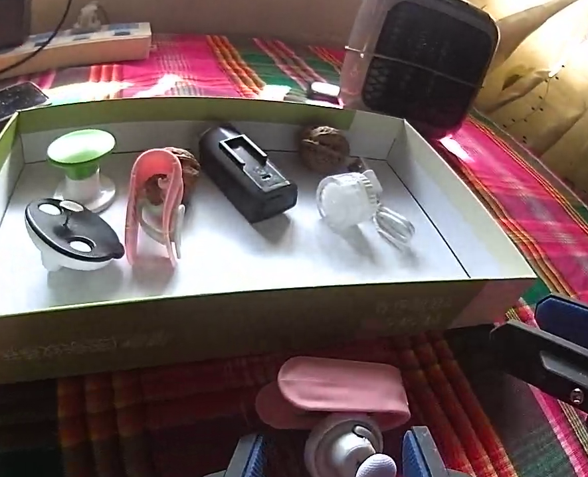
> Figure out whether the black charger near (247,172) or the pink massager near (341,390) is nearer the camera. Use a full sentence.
Measured from the camera, the closer of the pink massager near (341,390) and the black charger near (247,172) is the pink massager.
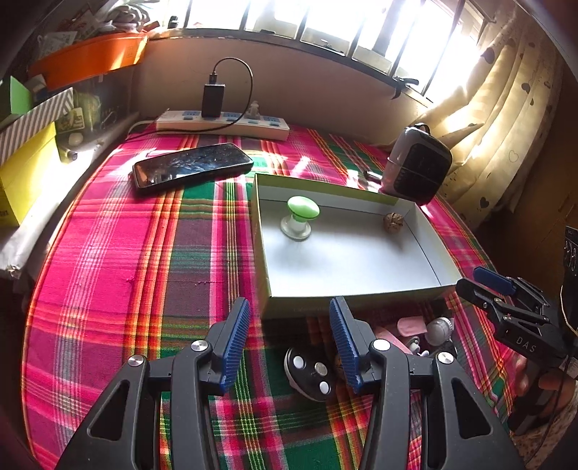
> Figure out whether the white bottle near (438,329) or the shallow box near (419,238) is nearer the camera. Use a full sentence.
Measured from the camera, the closer of the shallow box near (419,238) and the white bottle near (438,329) is the white bottle.
